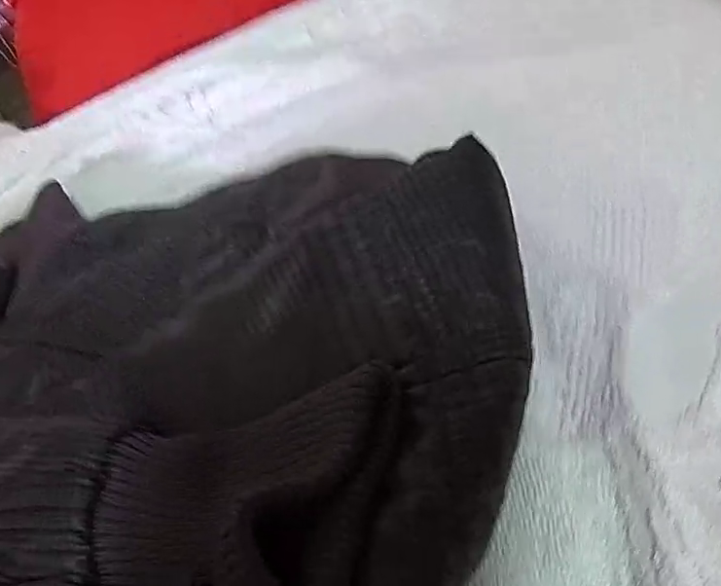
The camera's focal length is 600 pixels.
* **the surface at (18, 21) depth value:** 21.9 in
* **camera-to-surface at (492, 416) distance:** 4.9 in
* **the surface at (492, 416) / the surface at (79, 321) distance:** 6.1 in
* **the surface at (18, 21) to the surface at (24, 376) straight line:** 22.2 in
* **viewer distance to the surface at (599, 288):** 6.6 in
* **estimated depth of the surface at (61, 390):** 7.0 in
